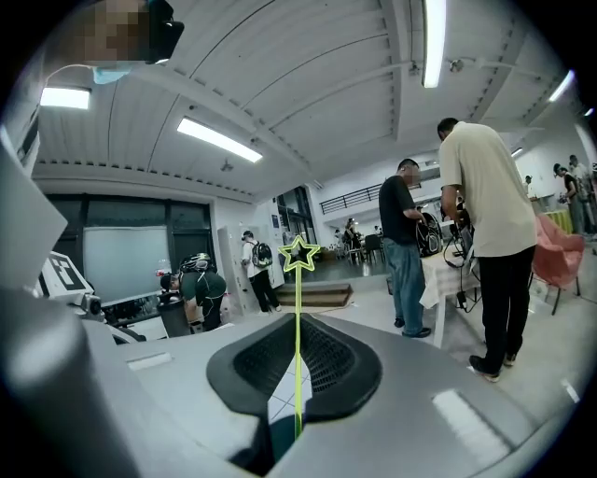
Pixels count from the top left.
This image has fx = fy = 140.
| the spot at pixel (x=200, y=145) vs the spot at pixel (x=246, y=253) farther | The spot at pixel (x=246, y=253). |
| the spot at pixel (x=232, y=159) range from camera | 2.17 meters. |
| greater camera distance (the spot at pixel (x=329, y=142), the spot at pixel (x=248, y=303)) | The spot at pixel (x=248, y=303). |
